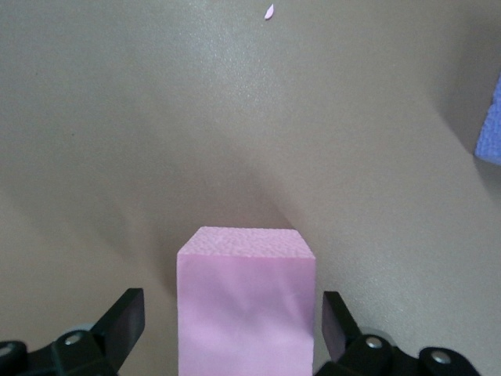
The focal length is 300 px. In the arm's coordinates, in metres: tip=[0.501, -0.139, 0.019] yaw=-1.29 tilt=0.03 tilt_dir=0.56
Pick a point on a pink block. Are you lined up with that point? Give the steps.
Pink block: pixel (243, 306)
Spot straight below the gripper: (233, 306)
Gap right in the picture ≈ 0.007 m
Gap up in the picture ≈ 0.016 m
Picture right, in the arm's axes = (cos(yaw), sin(yaw)) = (cos(-1.29), sin(-1.29)) = (0.277, -0.961)
Picture up, in the arm's axes = (-sin(yaw), cos(yaw)) = (0.961, 0.277)
Move = gap right * picture right + gap up * picture up = 0.007 * (0.277, -0.961) + 0.016 * (0.961, 0.277) = (0.017, -0.002) m
Target = tip + move = (0.501, -0.139) + (0.017, -0.002) = (0.518, -0.141) m
Distance to move = sqrt(0.017^2 + (-0.002)^2) = 0.017 m
Lined up (within 0.02 m)? 0.017 < 0.02, so yes
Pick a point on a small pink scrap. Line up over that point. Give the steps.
Small pink scrap: pixel (268, 12)
Spot straight below the gripper: (233, 306)
Gap right in the picture ≈ 0.023 m
Gap up in the picture ≈ 0.165 m
Picture right, in the arm's axes = (cos(yaw), sin(yaw)) = (cos(-1.29), sin(-1.29)) = (0.277, -0.961)
Picture up, in the arm's axes = (-sin(yaw), cos(yaw)) = (0.961, 0.277)
Move = gap right * picture right + gap up * picture up = 0.023 * (0.277, -0.961) + 0.165 * (0.961, 0.277) = (0.165, 0.024) m
Target = tip + move = (0.501, -0.139) + (0.165, 0.024) = (0.666, -0.115) m
Distance to move = sqrt(0.165^2 + 0.024^2) = 0.167 m
Lined up before moving (within 0.02 m)? 0.167 >= 0.02, so no
